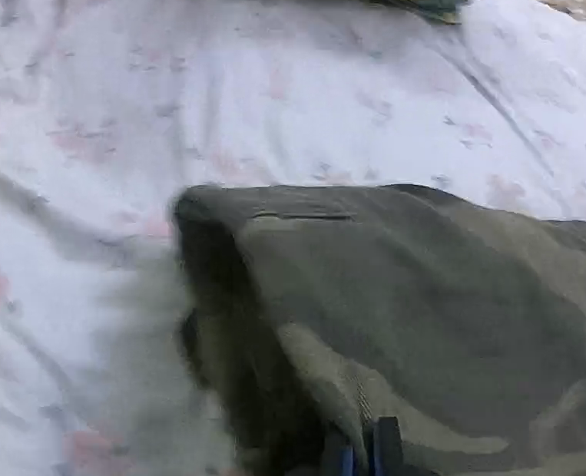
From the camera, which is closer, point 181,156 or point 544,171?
point 181,156

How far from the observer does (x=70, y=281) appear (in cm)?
23.5

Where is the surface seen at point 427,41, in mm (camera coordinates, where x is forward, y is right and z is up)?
(476, 139, 220)

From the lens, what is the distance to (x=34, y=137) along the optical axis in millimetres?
281

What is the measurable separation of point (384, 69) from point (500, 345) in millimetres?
315

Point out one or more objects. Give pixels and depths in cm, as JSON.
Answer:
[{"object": "folded camouflage pants", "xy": [473, 347], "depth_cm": 18.4}, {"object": "white floral bed sheet", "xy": [66, 140], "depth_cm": 28.7}]

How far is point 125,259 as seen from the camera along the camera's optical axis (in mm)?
251

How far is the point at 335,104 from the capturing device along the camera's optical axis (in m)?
0.377

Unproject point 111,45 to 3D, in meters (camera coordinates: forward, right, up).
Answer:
(0.348, -0.151, 0.161)

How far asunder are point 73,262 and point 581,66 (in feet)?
2.229

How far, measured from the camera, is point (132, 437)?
7.97 inches

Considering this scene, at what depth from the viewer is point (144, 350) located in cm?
22.7

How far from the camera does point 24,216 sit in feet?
0.808

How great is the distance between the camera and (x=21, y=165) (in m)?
0.264

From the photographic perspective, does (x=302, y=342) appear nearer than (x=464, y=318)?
Yes

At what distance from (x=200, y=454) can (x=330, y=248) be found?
0.388 feet

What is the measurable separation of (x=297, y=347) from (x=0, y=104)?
0.954 feet
